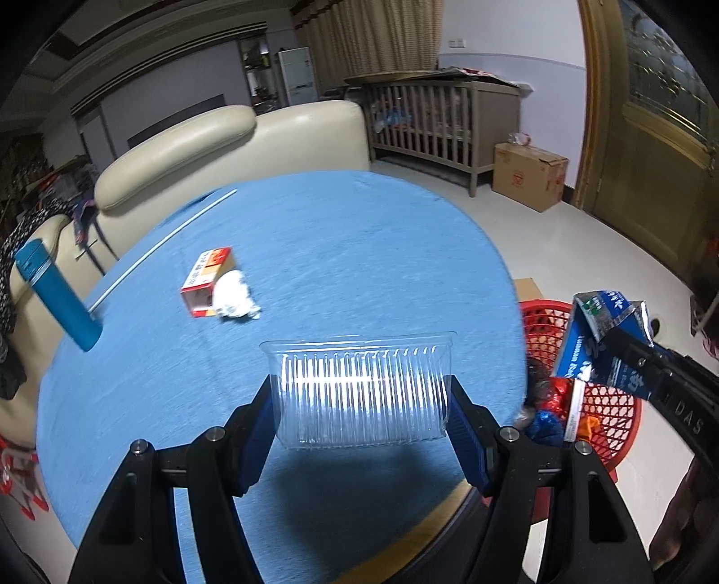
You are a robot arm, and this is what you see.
Give the depth of the wooden crib at (441, 121) relative to the camera. A rough figure will do. Tell me briefly.
Approximately 1.57 m.
From the camera's point of view, how much farther is the blue tablecloth at (341, 251) than the surface at (375, 356)? A rough figure will do. Tell me briefly.
0.25 m more distance.
For the cream sofa at (234, 143) and the cardboard box at (530, 175), which is farther from the camera? Tell me briefly.
The cardboard box.
Tell me which of the crumpled white paper ball at (234, 302) and the thin white rod at (156, 247) sits nearer to the lens. Tell me briefly.
The crumpled white paper ball is in front.
